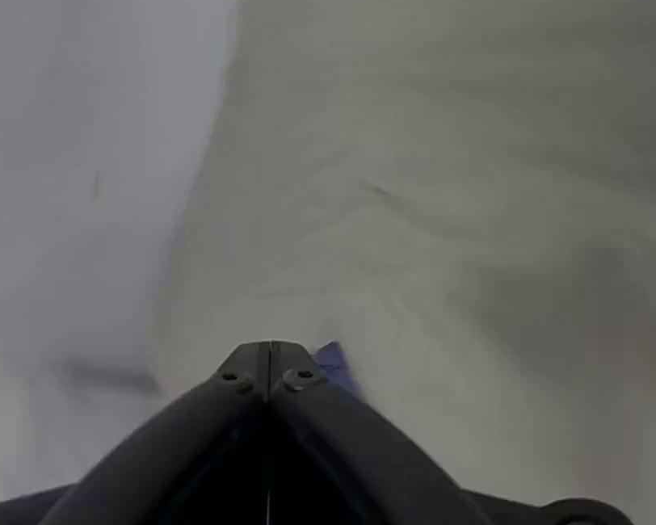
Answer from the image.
**Question:** Of point (30, 131) and point (94, 229), which is a longer way from the camera?
**Answer:** point (94, 229)

**Question:** Of point (33, 201) and point (136, 333), which is a longer way from the camera?
**Answer:** point (136, 333)

**Question:** Of point (16, 0) and point (390, 280), which is a longer way from the camera?
**Answer:** point (16, 0)

**Question:** Estimate depth: point (77, 69). Round it. Write numbers in words.
**Answer:** ninety-seven centimetres

**Question:** What's the spatial distance between point (136, 333) and point (390, 280)? Round it. Write numbers in words.
**Answer:** one hundred sixteen centimetres

